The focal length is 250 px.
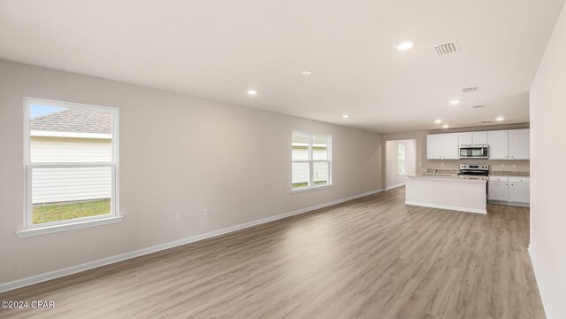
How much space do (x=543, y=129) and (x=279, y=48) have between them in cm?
278

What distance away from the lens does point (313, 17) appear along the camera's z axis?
6.54 ft

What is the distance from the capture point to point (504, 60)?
285 cm

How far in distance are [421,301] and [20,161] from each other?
4.62 m

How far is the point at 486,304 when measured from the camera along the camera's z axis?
2490 mm

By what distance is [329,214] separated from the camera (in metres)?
6.40

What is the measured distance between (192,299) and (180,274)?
68 cm

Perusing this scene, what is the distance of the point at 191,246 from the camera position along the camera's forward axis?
4191mm

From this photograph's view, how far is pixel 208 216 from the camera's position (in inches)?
184

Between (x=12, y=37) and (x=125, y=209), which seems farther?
(x=125, y=209)

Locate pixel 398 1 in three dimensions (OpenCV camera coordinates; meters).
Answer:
(0.81, -1.10, 1.78)

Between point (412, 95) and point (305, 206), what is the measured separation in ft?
12.2

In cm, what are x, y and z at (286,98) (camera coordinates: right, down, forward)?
(6, -110, 462)

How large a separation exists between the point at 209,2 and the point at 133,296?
114 inches

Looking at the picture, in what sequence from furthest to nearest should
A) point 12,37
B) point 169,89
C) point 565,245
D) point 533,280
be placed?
point 169,89 → point 533,280 → point 12,37 → point 565,245

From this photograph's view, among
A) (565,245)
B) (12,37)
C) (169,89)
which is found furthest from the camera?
(169,89)

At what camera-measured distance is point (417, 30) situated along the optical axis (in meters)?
2.19

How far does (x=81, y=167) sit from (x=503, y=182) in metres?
10.1

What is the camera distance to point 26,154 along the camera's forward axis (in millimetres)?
2975

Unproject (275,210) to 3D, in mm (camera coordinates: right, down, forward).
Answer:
(-175, 1185, 5938)

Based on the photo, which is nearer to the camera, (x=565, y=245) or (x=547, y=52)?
(x=565, y=245)

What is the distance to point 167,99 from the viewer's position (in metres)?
4.13

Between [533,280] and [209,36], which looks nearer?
[209,36]
